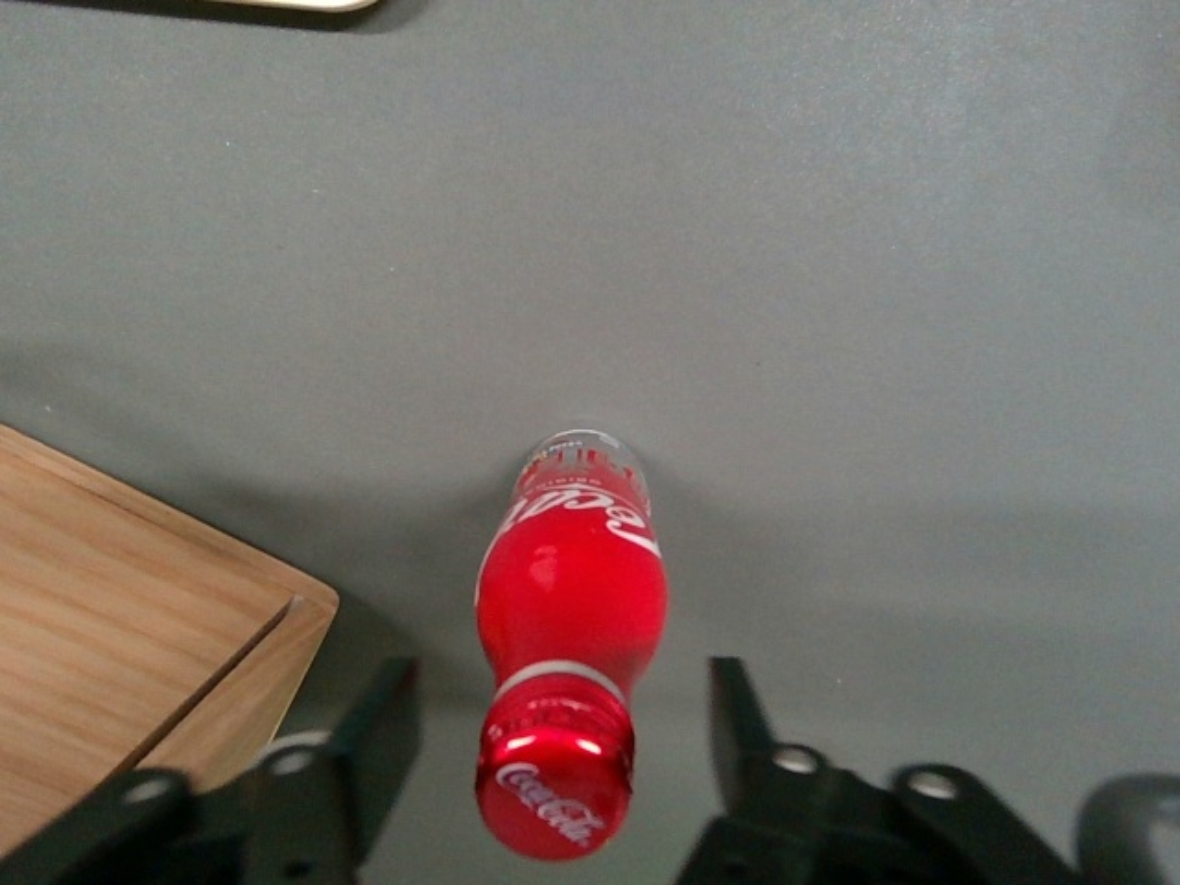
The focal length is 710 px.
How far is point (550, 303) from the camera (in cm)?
27.9
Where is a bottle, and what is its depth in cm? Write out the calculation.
Pixel: (572, 590)
Edge pixels: (483, 645), (655, 645)
Size in the image = 655 − 483 = 172 px
Real size ≈ 4.1 cm
Depth = focal length × real size / size in the image = 710 × 4.1 / 172 = 16.9 cm
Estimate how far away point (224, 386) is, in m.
0.28
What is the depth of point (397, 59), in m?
0.26
